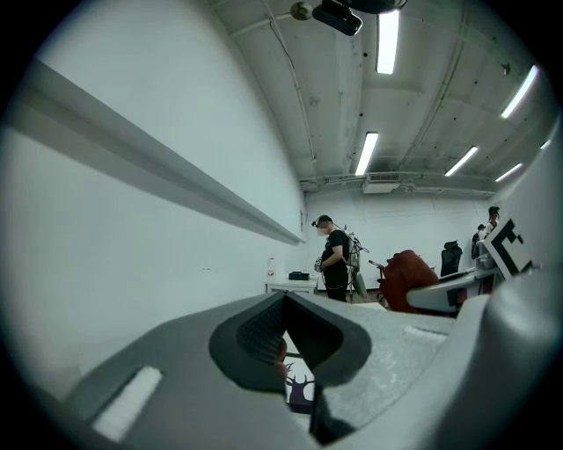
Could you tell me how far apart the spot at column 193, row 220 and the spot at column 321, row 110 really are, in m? About 2.39 m apart.
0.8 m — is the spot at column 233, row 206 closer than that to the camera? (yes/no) no
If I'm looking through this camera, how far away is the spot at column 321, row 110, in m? About 1.70 m.
